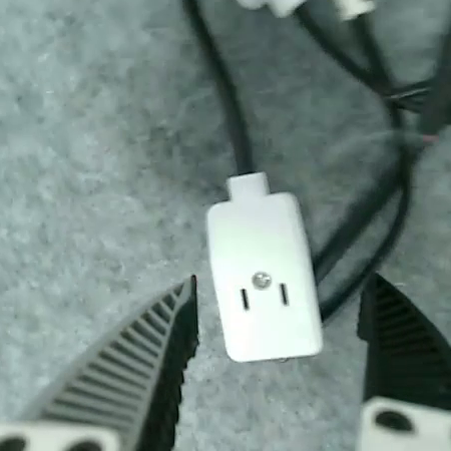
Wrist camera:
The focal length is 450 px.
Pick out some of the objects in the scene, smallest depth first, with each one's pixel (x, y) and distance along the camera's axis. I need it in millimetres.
white plastic connector: [264, 280]; 134 mm
black cable: [329, 307]; 157 mm

